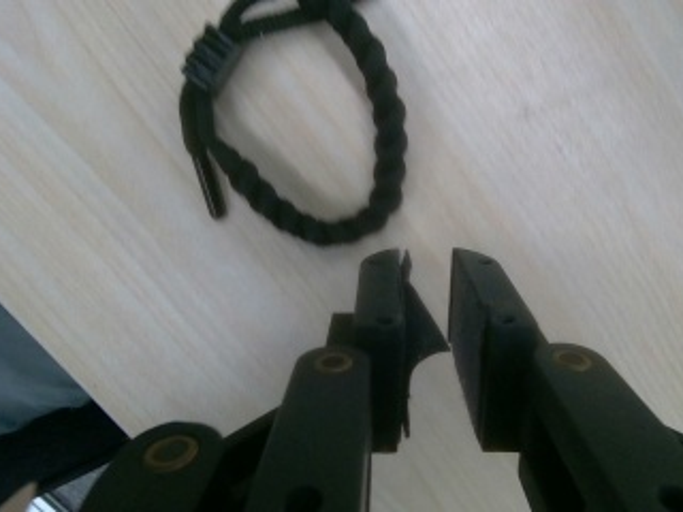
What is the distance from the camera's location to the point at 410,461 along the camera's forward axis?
0.518ft

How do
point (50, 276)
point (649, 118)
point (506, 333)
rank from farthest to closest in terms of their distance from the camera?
point (50, 276), point (649, 118), point (506, 333)

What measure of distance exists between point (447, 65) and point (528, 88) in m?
0.023

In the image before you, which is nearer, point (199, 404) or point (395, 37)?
point (395, 37)

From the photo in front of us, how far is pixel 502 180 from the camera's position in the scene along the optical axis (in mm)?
130

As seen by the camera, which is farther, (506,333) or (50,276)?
(50,276)

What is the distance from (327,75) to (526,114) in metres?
0.056

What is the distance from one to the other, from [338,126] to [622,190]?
8.4 cm

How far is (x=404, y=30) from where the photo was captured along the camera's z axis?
0.398ft

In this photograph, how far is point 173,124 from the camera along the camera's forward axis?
133 mm

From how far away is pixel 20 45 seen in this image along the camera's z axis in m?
0.131

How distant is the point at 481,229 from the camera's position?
134 mm

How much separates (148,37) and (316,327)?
0.094 meters

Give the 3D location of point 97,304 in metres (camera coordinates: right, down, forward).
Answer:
(-0.075, 0.015, 0.151)

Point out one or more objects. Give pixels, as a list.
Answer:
- bracelet [297, 139]

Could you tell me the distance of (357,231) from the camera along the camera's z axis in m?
0.134

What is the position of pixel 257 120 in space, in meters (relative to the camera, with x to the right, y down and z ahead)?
(-0.023, -0.038, 0.131)

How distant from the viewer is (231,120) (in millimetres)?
132
